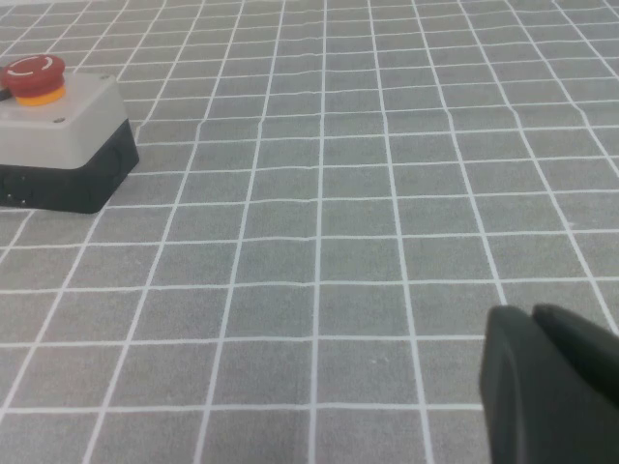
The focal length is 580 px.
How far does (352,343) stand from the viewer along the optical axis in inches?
11.40

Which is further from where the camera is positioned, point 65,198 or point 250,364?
point 65,198

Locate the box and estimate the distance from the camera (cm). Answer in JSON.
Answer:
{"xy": [59, 144], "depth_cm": 35.8}

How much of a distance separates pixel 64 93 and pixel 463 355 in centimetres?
28.9

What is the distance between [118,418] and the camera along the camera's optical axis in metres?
0.268

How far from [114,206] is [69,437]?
17.6 centimetres

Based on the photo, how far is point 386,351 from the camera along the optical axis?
28.5cm

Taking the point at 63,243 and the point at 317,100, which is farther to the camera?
the point at 317,100

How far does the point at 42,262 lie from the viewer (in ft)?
1.173

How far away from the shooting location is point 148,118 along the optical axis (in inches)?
19.34

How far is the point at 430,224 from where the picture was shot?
35.5 cm

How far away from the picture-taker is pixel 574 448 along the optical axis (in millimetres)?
45

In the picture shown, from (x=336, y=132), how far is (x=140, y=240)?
171 millimetres

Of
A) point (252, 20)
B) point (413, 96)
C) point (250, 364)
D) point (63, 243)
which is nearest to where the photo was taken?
point (250, 364)

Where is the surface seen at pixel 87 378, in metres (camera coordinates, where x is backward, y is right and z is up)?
(-0.287, -0.104, -0.068)

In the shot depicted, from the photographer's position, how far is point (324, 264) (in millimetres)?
335

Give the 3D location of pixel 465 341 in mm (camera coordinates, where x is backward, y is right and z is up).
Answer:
(-285, 80, -50)

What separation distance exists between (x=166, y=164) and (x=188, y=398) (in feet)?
0.688
